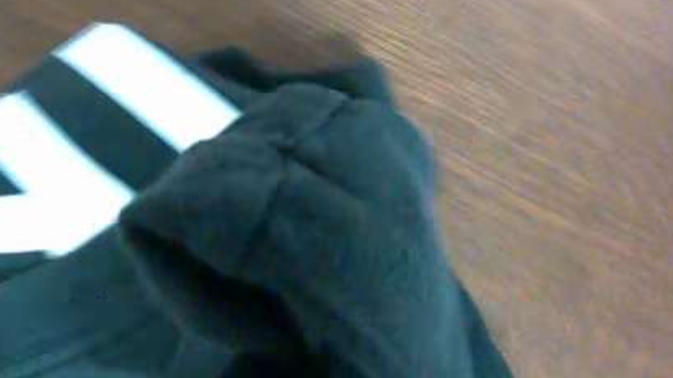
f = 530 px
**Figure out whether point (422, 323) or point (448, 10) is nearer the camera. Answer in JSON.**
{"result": "point (422, 323)"}

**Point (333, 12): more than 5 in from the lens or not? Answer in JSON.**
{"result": true}

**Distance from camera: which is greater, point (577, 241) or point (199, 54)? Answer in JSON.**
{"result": "point (577, 241)"}

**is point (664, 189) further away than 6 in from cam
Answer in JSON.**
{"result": true}

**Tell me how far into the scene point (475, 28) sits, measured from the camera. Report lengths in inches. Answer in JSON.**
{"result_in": 9.3}

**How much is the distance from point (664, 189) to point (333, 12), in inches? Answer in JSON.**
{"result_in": 6.9}

